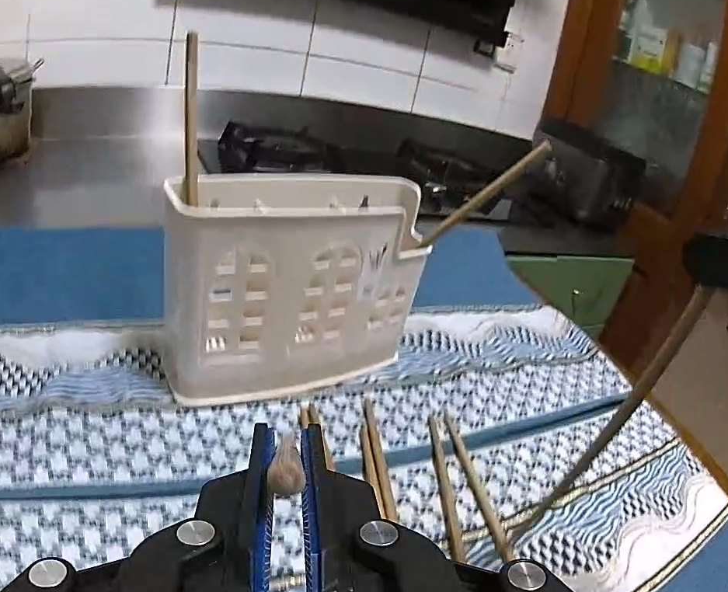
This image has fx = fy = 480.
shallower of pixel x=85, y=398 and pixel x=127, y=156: pixel x=85, y=398
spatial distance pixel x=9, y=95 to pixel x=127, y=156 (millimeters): 293
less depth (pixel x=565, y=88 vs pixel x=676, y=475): pixel x=676, y=475
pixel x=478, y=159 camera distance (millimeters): 1407
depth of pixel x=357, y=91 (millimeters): 1160
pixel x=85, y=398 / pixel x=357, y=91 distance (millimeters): 1079
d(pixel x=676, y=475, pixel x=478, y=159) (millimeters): 1192
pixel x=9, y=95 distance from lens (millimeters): 533
